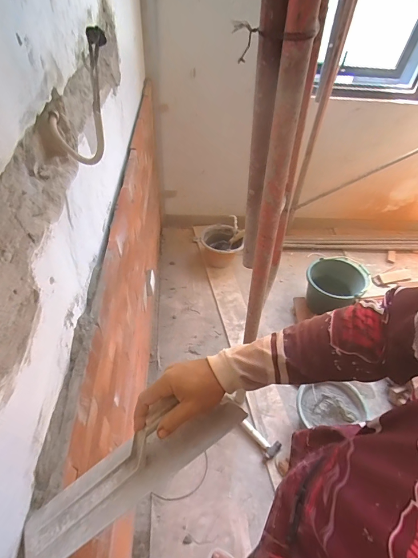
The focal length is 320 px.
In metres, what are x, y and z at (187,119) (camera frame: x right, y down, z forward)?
(-0.108, -0.817, 1.633)

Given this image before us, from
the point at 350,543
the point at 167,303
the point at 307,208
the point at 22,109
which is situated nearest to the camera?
the point at 350,543

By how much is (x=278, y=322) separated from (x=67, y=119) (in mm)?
1361

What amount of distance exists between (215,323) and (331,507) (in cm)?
131.5

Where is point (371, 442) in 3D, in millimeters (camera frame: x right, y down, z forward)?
(170, 171, 335)

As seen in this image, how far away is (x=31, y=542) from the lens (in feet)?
1.265

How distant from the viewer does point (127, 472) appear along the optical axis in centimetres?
42.9

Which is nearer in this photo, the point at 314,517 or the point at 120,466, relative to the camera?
the point at 314,517

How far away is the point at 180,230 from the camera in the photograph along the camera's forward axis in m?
2.063

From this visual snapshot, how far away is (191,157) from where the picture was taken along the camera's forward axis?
1.788 m

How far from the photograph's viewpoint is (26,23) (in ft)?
1.319

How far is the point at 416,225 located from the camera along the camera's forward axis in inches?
86.11

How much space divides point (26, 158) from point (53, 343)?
0.286m

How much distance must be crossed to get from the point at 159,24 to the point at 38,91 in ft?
3.814

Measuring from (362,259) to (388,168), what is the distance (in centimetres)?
56.2

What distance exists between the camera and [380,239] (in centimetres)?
216.7

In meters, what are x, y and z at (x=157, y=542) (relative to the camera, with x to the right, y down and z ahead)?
(-0.170, 0.873, 1.080)

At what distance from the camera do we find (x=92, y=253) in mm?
702

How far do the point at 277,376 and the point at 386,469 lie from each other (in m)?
0.165

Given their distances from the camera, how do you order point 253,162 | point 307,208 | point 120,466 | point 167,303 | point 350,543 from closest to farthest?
point 350,543
point 120,466
point 253,162
point 167,303
point 307,208

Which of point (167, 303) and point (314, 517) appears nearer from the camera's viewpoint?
point (314, 517)

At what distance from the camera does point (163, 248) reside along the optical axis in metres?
1.946

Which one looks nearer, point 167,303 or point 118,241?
point 118,241
